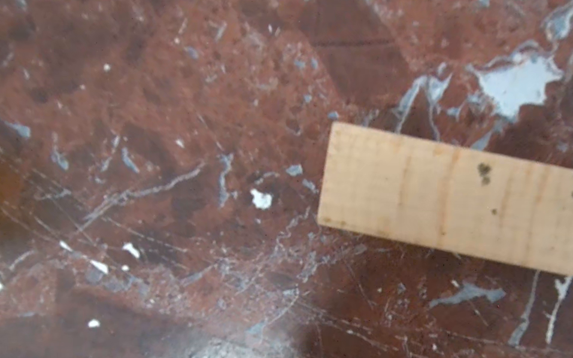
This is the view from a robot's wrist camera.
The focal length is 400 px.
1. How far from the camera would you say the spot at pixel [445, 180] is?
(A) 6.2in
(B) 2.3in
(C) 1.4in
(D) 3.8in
D
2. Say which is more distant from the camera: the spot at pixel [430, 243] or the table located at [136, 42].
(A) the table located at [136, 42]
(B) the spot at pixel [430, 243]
A
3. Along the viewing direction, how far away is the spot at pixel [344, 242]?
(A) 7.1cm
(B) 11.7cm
B
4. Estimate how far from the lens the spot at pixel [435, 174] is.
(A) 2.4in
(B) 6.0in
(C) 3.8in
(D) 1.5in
C
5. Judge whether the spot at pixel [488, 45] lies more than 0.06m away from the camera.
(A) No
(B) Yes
B
